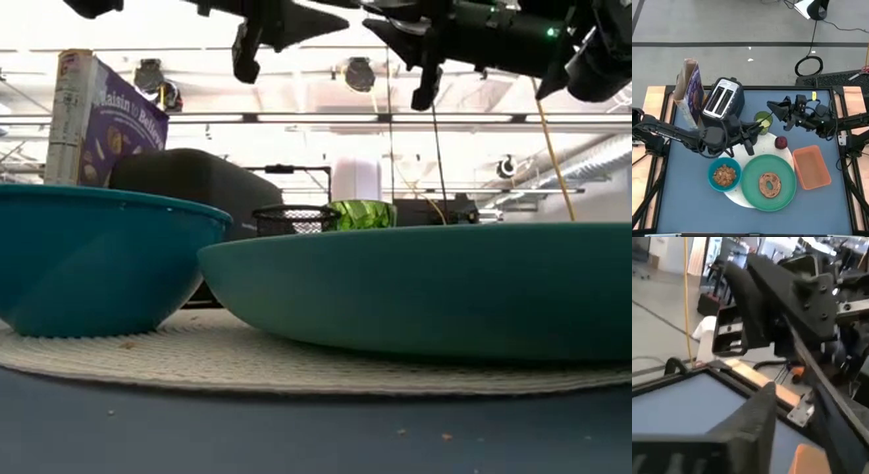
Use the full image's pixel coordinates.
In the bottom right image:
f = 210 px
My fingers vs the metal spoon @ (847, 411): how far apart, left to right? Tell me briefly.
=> Estimate: 0.5 in to the right.
